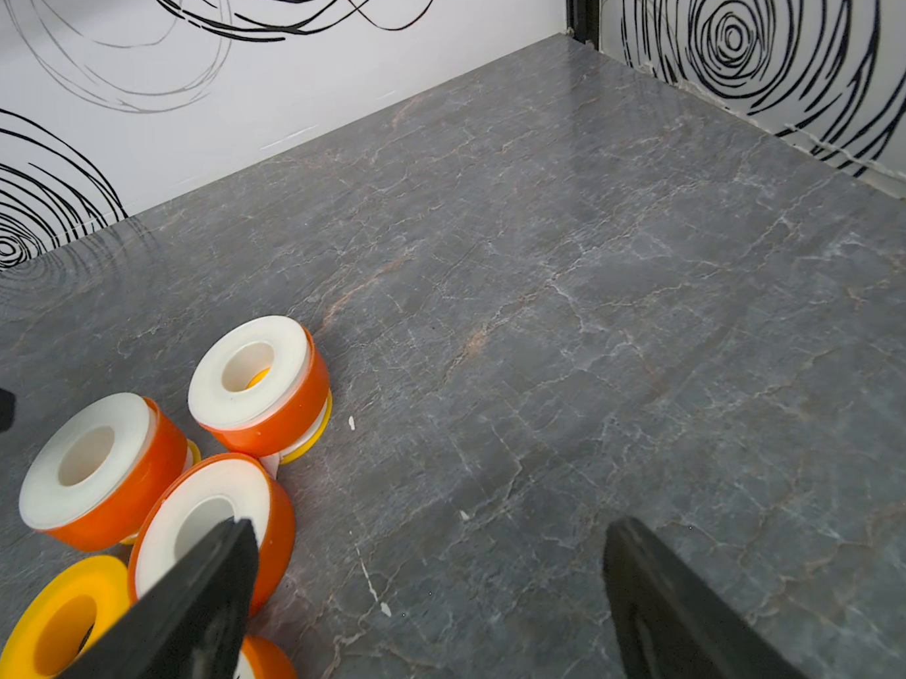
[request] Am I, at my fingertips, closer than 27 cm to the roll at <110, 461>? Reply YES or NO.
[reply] YES.
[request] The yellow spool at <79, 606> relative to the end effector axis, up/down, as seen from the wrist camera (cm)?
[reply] Down: 13.0 cm.
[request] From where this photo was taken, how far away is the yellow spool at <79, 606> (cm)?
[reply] 20.7 cm.
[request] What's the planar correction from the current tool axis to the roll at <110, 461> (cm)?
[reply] Left: 16.3 cm; down: 8.5 cm.
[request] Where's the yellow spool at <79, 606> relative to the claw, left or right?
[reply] Left.
